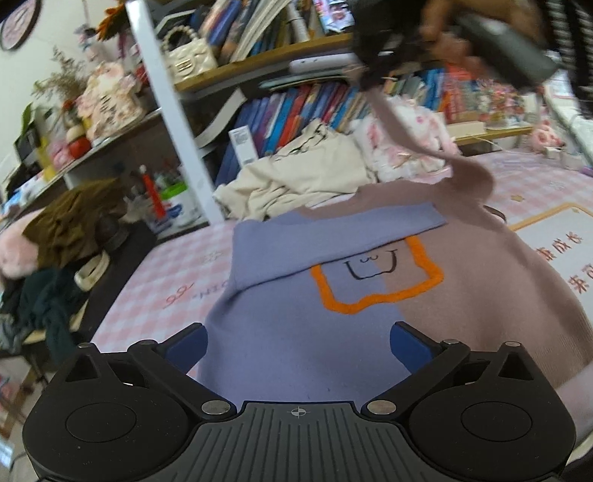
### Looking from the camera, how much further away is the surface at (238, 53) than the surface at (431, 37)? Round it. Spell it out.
Twenty-eight centimetres

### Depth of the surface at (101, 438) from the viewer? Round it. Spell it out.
Four centimetres

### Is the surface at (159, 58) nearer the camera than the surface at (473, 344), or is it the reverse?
The surface at (473, 344)

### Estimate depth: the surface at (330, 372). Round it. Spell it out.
Twenty-one centimetres

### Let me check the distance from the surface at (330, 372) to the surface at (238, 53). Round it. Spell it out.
Fifty-three centimetres

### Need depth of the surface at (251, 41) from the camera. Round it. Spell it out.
Forty-three centimetres

